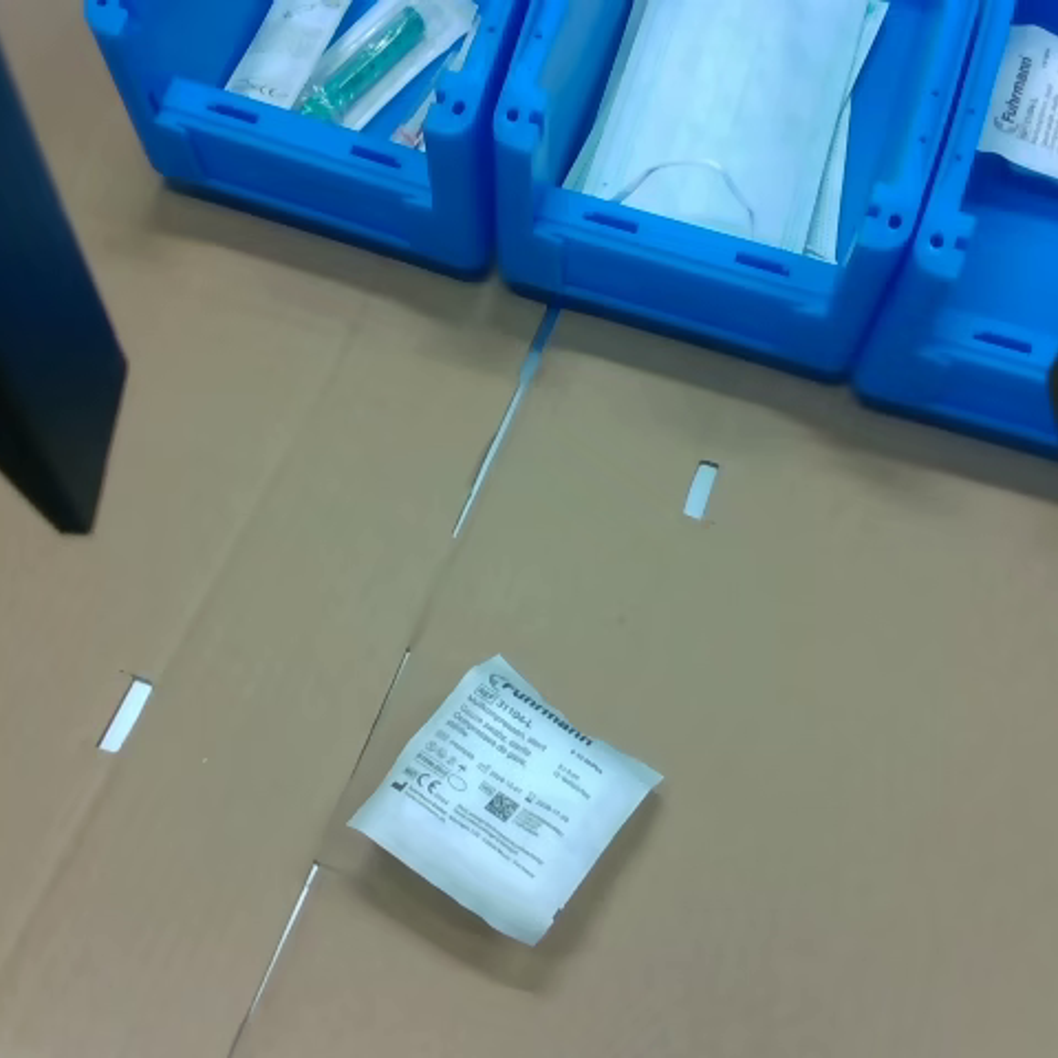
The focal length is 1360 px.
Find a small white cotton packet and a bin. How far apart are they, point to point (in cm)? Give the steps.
Small white cotton packet: at (501, 803), depth ≈ 42.5 cm
Bin: at (349, 186), depth ≈ 53.4 cm
Gap in the image plane ≈ 22.9 cm
Depth gap = 53.4 - 42.5 = 10.9 cm
Total distance = √(gap in the image plane² + depth gap²) = √(22.9² + 10.9²) = 25.4 cm
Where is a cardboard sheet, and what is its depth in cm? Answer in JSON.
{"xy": [937, 726], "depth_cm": 48.4}
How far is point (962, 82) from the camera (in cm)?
47.5
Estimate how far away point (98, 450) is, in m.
0.118
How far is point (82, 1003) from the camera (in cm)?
41.4
